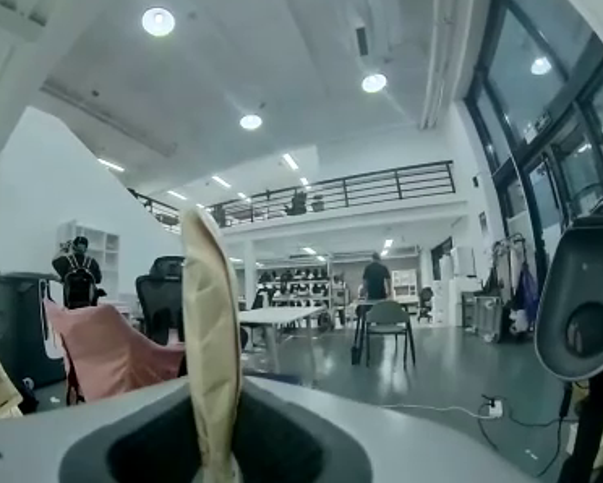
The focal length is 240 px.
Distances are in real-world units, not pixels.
point-to-point distance point (68, 378)–point (355, 230) ... 5.95 m
real distance point (342, 367) to point (12, 148) ... 4.90 m
point (312, 156) distance from point (376, 373) ... 5.86 m
nearest pick (point (376, 373), point (355, 230)) ... Point (376, 373)
point (342, 367) camera depth ... 2.75 m
